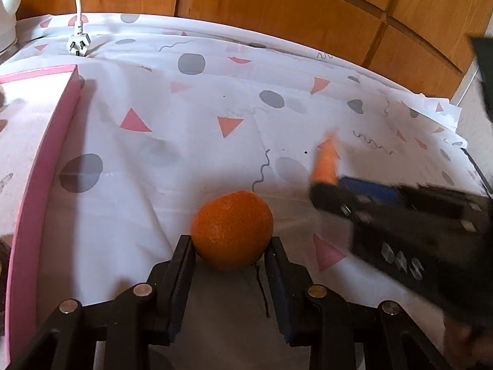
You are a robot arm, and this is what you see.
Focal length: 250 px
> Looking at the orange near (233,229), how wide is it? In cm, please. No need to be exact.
4
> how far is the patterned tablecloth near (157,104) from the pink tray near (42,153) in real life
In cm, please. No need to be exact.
12
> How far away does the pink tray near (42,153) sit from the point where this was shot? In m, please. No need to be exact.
0.11
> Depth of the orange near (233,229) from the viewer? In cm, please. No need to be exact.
10
